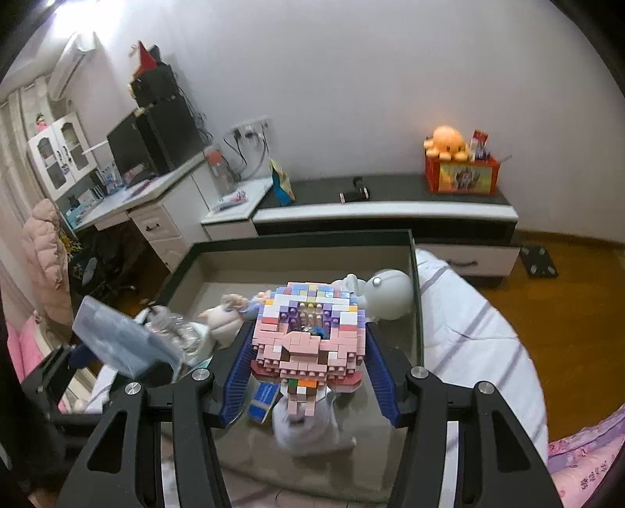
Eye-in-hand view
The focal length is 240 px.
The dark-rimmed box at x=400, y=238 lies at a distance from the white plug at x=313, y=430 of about 19 cm.
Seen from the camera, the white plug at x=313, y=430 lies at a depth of 12 cm.
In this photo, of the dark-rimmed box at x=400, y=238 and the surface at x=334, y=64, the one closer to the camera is the dark-rimmed box at x=400, y=238.
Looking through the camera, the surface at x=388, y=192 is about 96 cm away.
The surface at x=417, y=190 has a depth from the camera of 93 cm.
